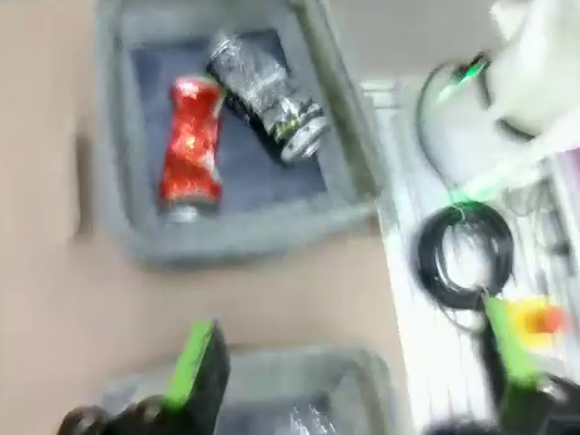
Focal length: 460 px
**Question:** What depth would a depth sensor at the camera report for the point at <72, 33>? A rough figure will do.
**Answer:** 17 in

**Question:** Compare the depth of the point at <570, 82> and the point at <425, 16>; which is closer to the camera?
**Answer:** the point at <570, 82>

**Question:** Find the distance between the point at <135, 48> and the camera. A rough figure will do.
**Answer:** 17 in

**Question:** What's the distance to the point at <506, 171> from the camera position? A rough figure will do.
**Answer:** 22 in

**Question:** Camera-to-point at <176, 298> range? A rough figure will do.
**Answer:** 15 in

